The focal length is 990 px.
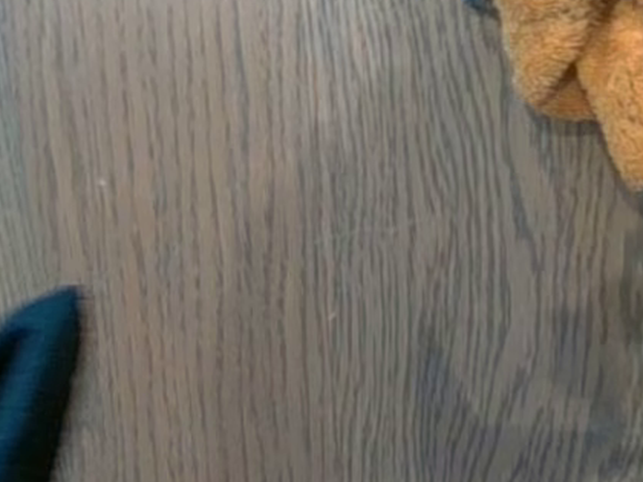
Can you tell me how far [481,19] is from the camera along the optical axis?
1.094ft

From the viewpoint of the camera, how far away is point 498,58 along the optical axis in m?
0.333

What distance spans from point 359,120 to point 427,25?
39 millimetres

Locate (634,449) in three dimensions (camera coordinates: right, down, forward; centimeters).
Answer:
(10.9, 7.2, 33.8)

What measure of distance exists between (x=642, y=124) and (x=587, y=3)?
3.5 centimetres

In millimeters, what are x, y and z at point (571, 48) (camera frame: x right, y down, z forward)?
(67, -52, 274)

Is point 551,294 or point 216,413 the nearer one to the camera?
point 551,294

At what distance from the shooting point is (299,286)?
37.2cm

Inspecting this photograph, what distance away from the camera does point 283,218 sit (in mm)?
369

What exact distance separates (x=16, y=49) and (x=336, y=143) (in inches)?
5.40

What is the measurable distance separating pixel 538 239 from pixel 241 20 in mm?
130

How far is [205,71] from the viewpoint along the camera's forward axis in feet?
1.211

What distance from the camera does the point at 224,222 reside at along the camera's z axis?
0.378 meters

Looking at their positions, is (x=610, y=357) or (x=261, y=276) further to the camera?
(x=261, y=276)

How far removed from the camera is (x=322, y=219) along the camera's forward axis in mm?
364

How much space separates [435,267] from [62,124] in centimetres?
15.9

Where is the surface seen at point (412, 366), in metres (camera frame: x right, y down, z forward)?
(0.033, 0.046, 0.361)

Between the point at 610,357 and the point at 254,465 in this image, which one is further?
the point at 254,465

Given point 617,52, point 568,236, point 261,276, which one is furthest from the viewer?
point 261,276

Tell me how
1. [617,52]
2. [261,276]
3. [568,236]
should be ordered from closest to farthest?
1. [617,52]
2. [568,236]
3. [261,276]

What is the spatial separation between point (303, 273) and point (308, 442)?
2.69 inches

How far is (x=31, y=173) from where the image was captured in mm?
404

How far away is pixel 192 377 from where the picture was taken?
0.395 metres
